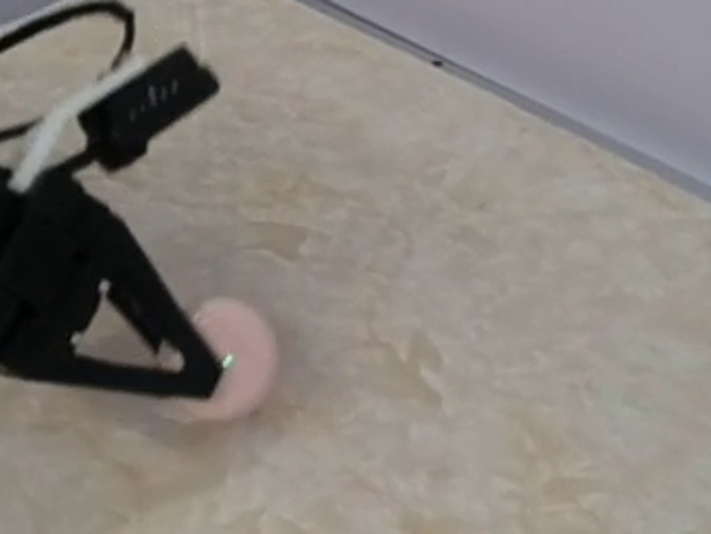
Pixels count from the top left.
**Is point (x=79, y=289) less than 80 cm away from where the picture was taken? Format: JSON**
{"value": true}

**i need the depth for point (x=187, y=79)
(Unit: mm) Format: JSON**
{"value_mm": 434}

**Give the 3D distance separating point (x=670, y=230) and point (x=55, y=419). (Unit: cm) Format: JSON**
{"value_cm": 33.1}

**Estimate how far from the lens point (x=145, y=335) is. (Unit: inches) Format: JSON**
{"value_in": 17.0}

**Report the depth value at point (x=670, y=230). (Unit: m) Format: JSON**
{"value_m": 0.587}

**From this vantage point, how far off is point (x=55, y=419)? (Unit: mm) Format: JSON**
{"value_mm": 484}

